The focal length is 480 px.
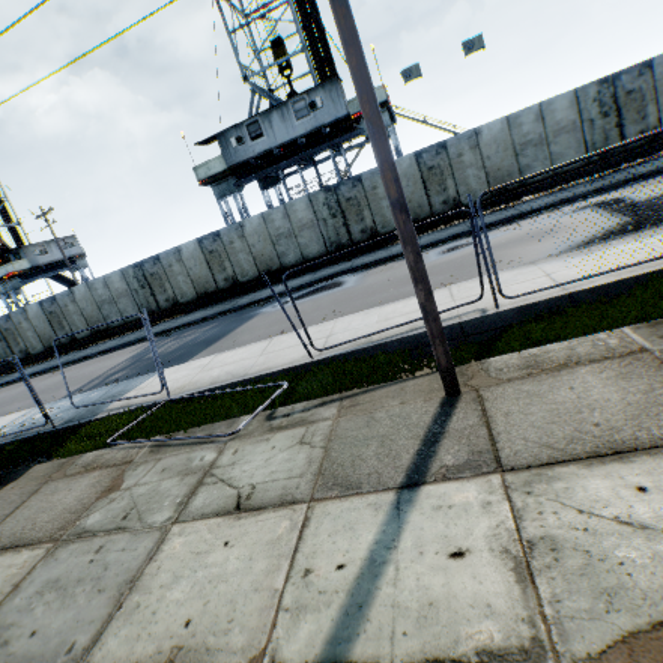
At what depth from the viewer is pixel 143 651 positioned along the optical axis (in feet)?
13.1

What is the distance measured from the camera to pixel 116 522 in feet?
20.7

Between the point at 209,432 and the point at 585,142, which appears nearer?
the point at 209,432

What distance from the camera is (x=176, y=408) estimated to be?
10.3 meters

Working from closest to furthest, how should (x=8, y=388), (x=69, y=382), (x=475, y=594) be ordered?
(x=475, y=594) → (x=69, y=382) → (x=8, y=388)

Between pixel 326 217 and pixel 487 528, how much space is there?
1983 centimetres

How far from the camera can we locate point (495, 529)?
4.23m

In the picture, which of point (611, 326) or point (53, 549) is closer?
point (53, 549)

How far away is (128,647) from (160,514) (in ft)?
7.06

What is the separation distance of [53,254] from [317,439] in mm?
42286

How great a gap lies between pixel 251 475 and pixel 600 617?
4240 mm

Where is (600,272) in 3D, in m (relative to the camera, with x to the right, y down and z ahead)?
(4.64, -1.00, 9.07)

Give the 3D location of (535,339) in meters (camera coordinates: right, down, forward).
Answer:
(3.00, 0.14, 7.59)

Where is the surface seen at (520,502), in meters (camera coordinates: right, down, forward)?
(1.67, 1.55, 4.46)

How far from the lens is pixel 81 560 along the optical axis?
568cm

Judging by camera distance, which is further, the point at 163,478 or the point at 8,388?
the point at 8,388

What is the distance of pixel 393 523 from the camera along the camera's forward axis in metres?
4.67

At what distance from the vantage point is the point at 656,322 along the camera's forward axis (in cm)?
699

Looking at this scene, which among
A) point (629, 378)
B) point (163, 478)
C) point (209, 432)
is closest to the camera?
point (629, 378)

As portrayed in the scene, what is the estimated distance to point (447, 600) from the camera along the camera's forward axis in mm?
3680

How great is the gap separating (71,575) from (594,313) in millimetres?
8322

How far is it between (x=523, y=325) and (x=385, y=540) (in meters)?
5.48

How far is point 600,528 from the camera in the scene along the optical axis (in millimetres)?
3943
